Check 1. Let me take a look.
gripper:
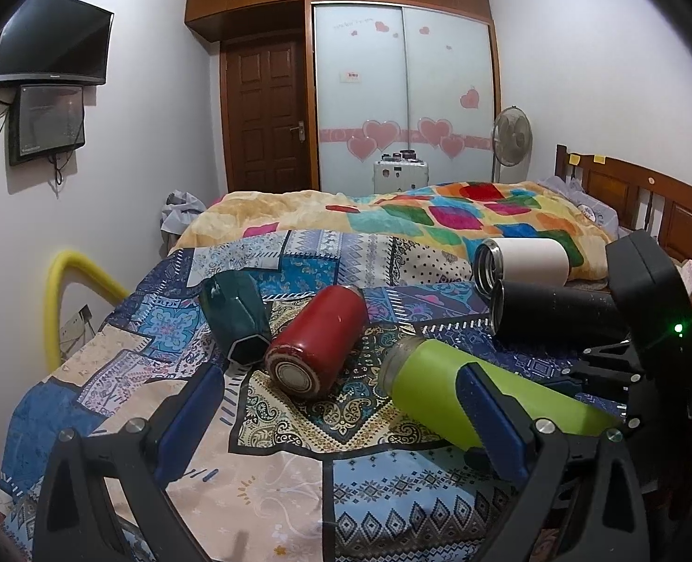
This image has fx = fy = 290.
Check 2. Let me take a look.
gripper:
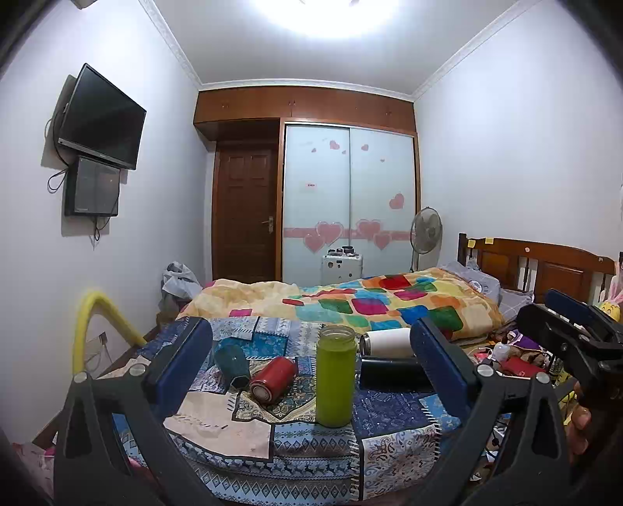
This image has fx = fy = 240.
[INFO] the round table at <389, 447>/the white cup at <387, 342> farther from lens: The white cup.
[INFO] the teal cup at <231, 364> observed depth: 44.1 cm.
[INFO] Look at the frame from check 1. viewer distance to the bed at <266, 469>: 16.0 cm.
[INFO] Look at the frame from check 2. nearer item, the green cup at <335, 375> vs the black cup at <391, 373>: The green cup.
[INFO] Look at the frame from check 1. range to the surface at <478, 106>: 183.2 cm.
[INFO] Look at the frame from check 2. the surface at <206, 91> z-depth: 213.2 cm.
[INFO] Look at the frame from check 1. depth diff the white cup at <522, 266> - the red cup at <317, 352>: 10.6 cm.
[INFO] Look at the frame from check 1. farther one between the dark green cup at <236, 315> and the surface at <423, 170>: The surface at <423, 170>.
